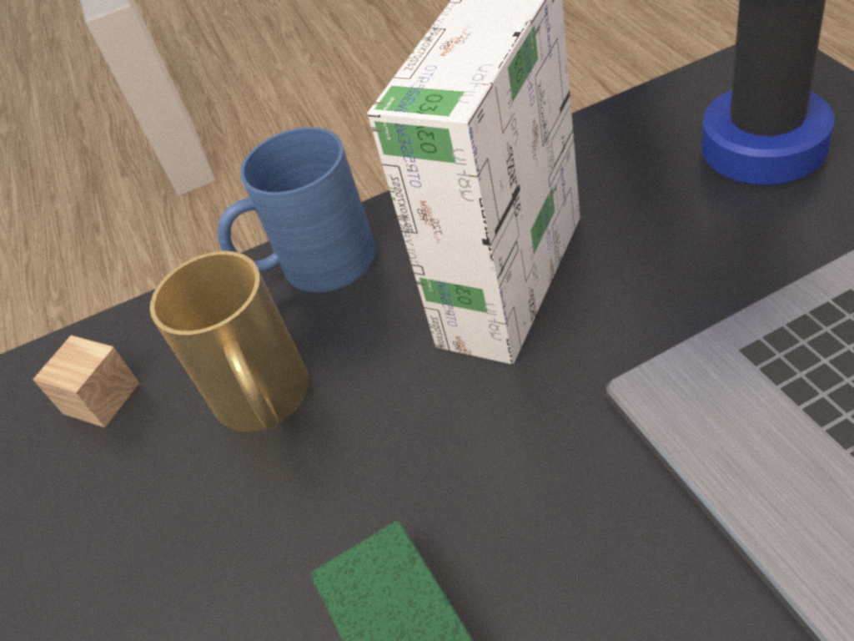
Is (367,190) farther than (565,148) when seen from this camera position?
Yes

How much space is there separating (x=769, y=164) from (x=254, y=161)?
0.40 meters

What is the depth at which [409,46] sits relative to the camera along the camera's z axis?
2.43 metres

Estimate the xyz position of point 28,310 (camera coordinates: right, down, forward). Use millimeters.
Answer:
(-934, -23, 1966)

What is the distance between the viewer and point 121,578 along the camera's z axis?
1.781ft

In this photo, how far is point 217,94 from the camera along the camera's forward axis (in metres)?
2.46

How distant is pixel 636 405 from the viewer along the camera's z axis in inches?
21.24

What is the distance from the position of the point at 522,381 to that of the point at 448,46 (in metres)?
0.23

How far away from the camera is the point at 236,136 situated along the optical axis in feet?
7.52

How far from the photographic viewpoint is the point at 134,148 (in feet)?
7.72

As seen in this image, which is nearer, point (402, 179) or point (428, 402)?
point (402, 179)

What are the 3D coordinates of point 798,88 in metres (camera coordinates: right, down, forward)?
(0.276, -0.172, 0.623)

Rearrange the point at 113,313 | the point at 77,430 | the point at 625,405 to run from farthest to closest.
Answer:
the point at 113,313 → the point at 77,430 → the point at 625,405

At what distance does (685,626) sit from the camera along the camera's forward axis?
0.45 meters

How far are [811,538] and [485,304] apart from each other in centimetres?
23.6

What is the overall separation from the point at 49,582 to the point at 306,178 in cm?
35.7

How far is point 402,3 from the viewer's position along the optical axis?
2.61 metres
